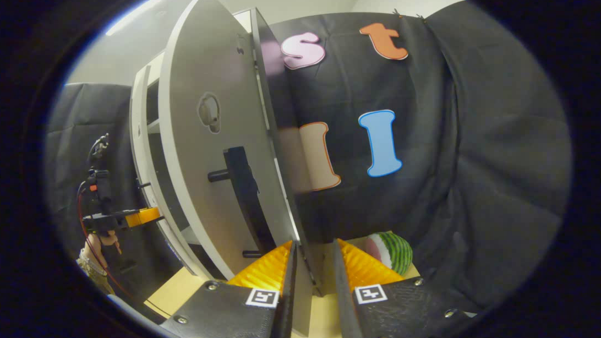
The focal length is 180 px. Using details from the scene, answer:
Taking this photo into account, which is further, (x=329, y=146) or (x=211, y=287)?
(x=329, y=146)

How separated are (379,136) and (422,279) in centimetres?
57.0

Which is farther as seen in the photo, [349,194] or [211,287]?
[349,194]

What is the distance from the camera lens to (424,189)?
57.5 cm

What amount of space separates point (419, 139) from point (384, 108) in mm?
174

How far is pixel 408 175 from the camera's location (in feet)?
1.87

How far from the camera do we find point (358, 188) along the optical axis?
61.6 cm

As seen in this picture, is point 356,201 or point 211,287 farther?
point 356,201

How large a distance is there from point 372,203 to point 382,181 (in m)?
0.10

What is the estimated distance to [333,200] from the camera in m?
0.64

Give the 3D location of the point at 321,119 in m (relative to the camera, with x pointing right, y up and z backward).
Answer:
(0.067, 0.188, -0.576)

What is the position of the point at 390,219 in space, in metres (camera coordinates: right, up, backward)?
(0.356, -0.222, -0.627)

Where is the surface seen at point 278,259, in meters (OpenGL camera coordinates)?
(-0.015, -0.070, -0.109)

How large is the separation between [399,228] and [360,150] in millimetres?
404

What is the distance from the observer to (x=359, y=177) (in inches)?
23.82

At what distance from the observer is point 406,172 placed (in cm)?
56.7

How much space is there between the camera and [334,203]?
0.64m

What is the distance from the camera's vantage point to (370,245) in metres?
0.46

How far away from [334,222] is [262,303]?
0.65 metres

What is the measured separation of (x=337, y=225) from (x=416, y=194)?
342 mm

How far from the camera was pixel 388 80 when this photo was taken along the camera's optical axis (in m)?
0.50
